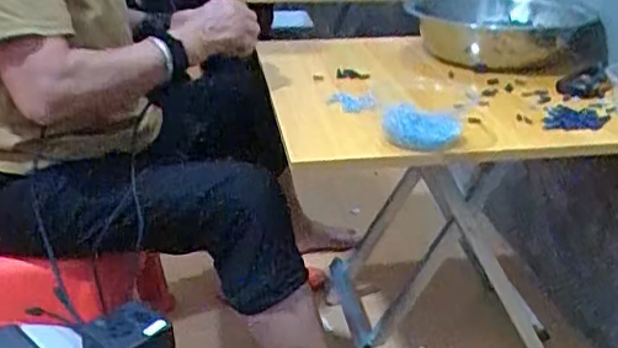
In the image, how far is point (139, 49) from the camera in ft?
3.170

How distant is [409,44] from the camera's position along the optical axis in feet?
4.978

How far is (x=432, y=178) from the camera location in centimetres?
140.2

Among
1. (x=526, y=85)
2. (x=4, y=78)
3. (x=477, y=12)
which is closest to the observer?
(x=4, y=78)

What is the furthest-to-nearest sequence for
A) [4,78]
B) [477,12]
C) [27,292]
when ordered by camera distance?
1. [477,12]
2. [27,292]
3. [4,78]

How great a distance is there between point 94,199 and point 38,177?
95 mm

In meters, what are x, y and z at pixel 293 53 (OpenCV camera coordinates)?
(-0.029, -0.228, 1.303)

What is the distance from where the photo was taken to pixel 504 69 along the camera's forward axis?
1177 millimetres

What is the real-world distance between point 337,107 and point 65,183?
0.436 meters

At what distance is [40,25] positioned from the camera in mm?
845

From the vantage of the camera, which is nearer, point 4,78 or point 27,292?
point 4,78

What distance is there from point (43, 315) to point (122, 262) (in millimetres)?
368

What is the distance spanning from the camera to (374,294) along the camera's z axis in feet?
4.860

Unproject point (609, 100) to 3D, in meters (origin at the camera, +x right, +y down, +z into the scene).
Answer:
(0.463, -0.114, 1.050)

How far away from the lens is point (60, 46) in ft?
2.653

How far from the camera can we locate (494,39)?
1271 millimetres

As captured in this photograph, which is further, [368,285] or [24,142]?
[368,285]

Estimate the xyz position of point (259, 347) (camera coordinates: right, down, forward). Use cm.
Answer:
(-10.0, 34.8, 139.4)

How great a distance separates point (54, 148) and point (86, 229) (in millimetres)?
172

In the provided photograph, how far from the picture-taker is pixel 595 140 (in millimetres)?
974

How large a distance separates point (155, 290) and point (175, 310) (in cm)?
6.4

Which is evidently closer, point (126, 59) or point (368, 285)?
point (126, 59)

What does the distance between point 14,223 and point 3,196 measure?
0.055 meters
